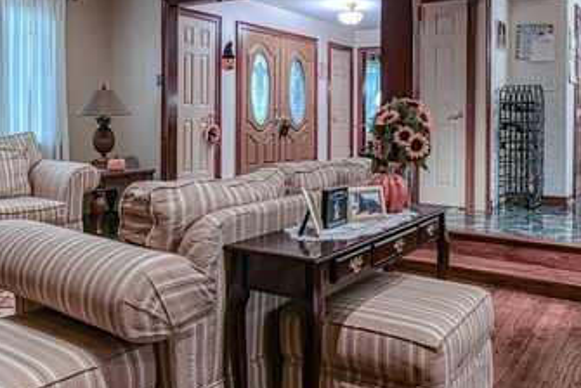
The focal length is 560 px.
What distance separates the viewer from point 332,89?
26.9ft

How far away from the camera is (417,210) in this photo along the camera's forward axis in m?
2.43

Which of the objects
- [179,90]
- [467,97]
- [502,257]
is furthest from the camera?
[179,90]

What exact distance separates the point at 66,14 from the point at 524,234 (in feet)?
15.9

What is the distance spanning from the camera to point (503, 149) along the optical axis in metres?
5.26

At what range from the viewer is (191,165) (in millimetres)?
6390

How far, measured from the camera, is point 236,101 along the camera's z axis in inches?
269

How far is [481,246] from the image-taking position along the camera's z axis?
13.2 ft

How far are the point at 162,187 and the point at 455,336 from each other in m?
1.05

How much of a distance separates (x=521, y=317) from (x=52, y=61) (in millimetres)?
4727

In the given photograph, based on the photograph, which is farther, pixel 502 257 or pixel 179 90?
pixel 179 90

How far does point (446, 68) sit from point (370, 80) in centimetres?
346

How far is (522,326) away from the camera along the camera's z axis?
2.98 m

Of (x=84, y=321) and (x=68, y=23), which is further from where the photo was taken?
(x=68, y=23)

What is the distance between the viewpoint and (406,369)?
172cm

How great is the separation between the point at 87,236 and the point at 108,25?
493cm

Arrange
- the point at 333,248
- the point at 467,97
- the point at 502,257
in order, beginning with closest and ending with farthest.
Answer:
the point at 333,248 < the point at 502,257 < the point at 467,97

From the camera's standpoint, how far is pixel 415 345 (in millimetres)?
1710

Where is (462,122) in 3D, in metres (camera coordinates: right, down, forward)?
(1.63, -0.68, 5.13)

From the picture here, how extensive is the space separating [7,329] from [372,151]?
145 cm

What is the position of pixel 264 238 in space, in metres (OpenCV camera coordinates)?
(-0.08, 0.14, 1.93)

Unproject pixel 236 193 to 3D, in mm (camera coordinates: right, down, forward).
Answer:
(-180, -8, 2014)

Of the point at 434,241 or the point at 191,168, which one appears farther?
the point at 191,168
